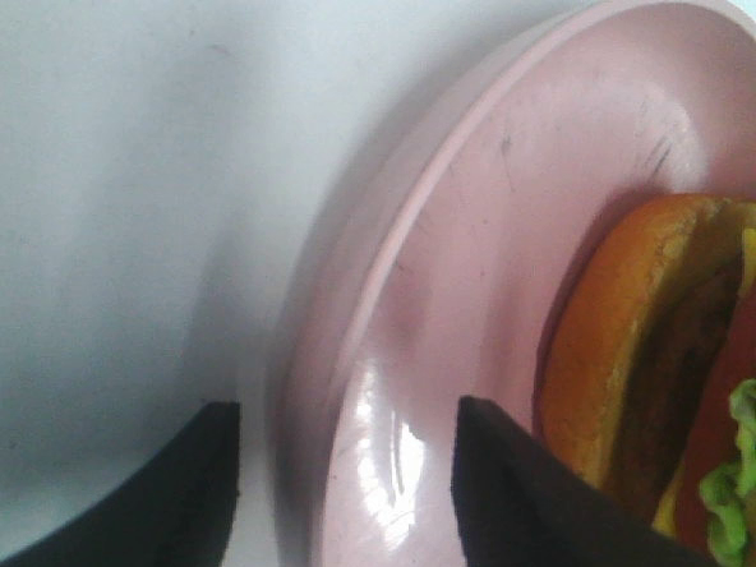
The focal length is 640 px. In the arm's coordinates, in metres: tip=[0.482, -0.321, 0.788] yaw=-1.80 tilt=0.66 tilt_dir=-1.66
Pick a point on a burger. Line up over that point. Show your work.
Burger: at (654, 358)
Going straight down, the gripper lands at: (305, 418)
Error right in the image ≈ 0.083 m
Error up in the image ≈ 0.003 m
Image right, in the arm's axes = (cos(yaw), sin(yaw)) = (cos(-1.80), sin(-1.80)) = (-0.227, -0.974)
Image up, in the arm's axes = (-sin(yaw), cos(yaw)) = (0.974, -0.227)
Move = error right × image right + error up × image up = 0.083 × (-0.227, -0.974) + 0.003 × (0.974, -0.227) = (-0.016, -0.082) m
Goal = tip + move = (0.482, -0.321) + (-0.016, -0.082) = (0.466, -0.403) m
Length of the move = √((-0.016)² + (-0.082)²) = 0.084 m
Already lined up (within 0.02 m)? 0.084 ≥ 0.02, so no
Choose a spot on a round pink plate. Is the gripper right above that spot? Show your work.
Round pink plate: at (450, 256)
Going straight down, the gripper lands at: (305, 418)
Error right in the image ≈ 0.045 m
Error up in the image ≈ 0.028 m
Image right, in the arm's axes = (cos(yaw), sin(yaw)) = (cos(-1.80), sin(-1.80)) = (-0.227, -0.974)
Image up, in the arm's axes = (-sin(yaw), cos(yaw)) = (0.974, -0.227)
Move = error right × image right + error up × image up = 0.045 × (-0.227, -0.974) + 0.028 × (0.974, -0.227) = (0.017, -0.050) m
Goal = tip + move = (0.482, -0.321) + (0.017, -0.050) = (0.499, -0.371) m
Length of the move = √(0.017² + (-0.050)²) = 0.053 m
Lined up (within 0.02 m)? 0.053 ≥ 0.02, so no
